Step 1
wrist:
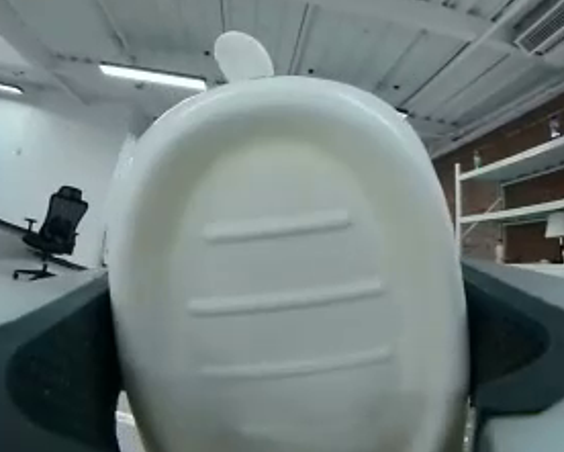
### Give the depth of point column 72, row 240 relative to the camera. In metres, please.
Maybe 3.23 meters.

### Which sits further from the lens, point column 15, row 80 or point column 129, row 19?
Point column 15, row 80.

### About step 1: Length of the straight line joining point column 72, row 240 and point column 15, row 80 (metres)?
The distance is about 2.93 meters.

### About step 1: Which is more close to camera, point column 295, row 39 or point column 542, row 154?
The closer one is point column 542, row 154.

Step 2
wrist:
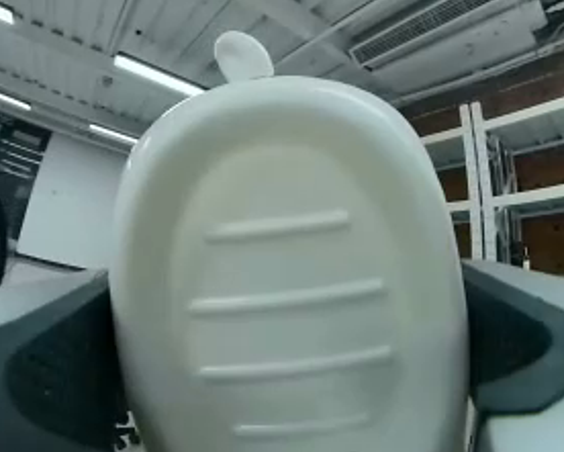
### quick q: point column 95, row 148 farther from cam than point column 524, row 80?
yes

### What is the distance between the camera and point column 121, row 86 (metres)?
I'd estimate 3.40 meters.

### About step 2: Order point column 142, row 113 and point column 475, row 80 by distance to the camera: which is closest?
Point column 475, row 80 sits closer.

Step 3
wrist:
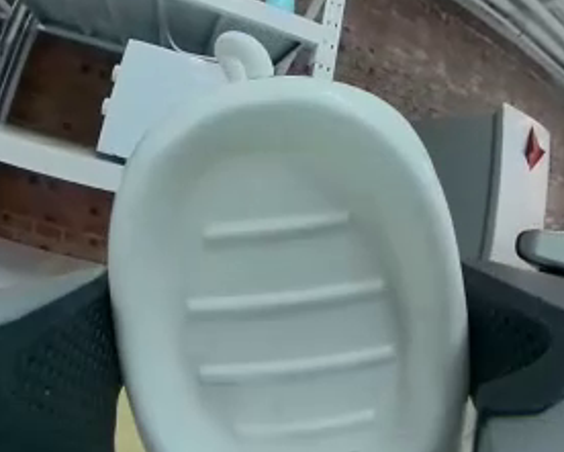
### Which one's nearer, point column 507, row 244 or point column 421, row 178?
The nearer one is point column 421, row 178.

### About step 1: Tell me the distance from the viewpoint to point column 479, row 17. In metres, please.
Its depth is about 1.71 meters.

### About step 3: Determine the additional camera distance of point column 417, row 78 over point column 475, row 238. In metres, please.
Point column 417, row 78 is 0.40 meters farther back.

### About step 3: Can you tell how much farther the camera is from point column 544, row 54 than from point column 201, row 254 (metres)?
It's 1.76 meters deeper.

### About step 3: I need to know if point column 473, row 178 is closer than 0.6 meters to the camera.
no

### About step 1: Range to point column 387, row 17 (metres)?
Roughly 1.68 meters.

